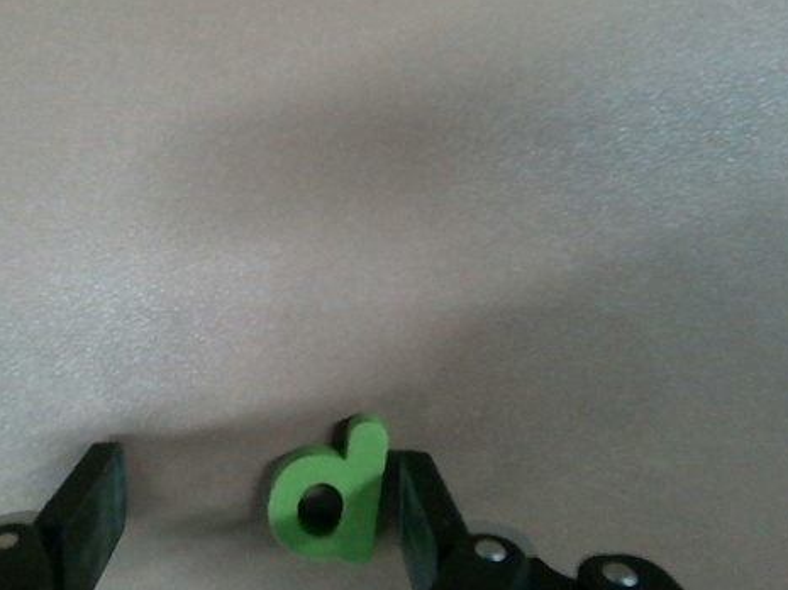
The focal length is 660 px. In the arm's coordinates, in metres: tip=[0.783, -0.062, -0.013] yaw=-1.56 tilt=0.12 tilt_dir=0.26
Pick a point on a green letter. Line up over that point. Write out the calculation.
Green letter: at (331, 497)
Spot straight below the gripper: (260, 492)
Gap right in the picture ≈ 0.018 m
Gap up in the picture ≈ 0.003 m
Picture right, in the arm's axes = (cos(yaw), sin(yaw)) = (cos(-1.56), sin(-1.56)) = (0.011, -1.000)
Picture up, in the arm's axes = (-sin(yaw), cos(yaw)) = (1.000, 0.011)
Move = gap right × picture right + gap up × picture up = 0.018 × (0.011, -1.000) + 0.003 × (1.000, 0.011) = (0.003, -0.018) m
Target = tip + move = (0.783, -0.062) + (0.003, -0.018) = (0.786, -0.080) m
Distance to move = √(0.003² + (-0.018)²) = 0.018 m
Lined up before moving (within 0.02 m)? 0.018 < 0.02, so yes
